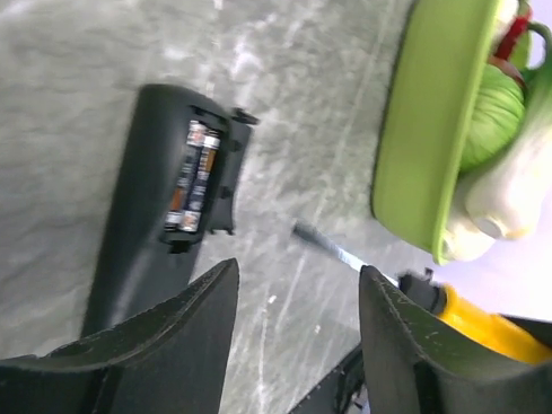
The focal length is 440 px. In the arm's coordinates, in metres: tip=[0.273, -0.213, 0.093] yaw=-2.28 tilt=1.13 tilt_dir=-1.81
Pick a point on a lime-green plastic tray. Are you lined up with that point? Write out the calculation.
Lime-green plastic tray: pixel (446, 45)
Going straight down, the gripper lands at: (159, 229)
Gap right in the image ≈ 0.283 m
Gap up in the image ≈ 0.052 m
Image right, in the arm's axes = (cos(yaw), sin(yaw)) = (cos(-2.28), sin(-2.28)) = (-0.651, -0.759)
Image up, in the arm's axes = (-sin(yaw), cos(yaw)) = (0.759, -0.651)
Move = gap right * image right + gap up * image up = 0.283 * (-0.651, -0.759) + 0.052 * (0.759, -0.651) = (-0.145, -0.249) m
Target = tip + move = (0.273, -0.213) + (-0.145, -0.249) = (0.128, -0.462) m
Distance to move = sqrt((-0.145)^2 + (-0.249)^2) = 0.288 m
Lined up (within 0.02 m)? 0.288 >= 0.02, so no
